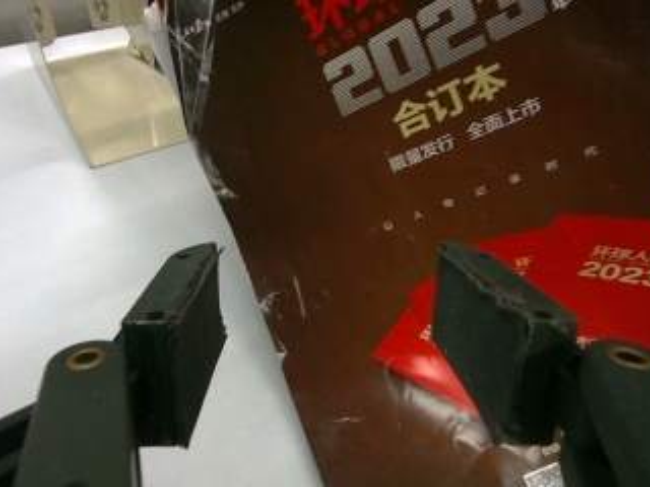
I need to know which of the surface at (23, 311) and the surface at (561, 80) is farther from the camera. the surface at (23, 311)
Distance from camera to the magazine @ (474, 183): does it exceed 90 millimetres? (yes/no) yes
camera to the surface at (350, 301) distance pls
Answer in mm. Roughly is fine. about 195 millimetres
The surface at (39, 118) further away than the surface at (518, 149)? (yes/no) yes
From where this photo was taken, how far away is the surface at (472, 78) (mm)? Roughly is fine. about 177 millimetres
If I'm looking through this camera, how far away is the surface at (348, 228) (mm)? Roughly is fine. about 193 millimetres
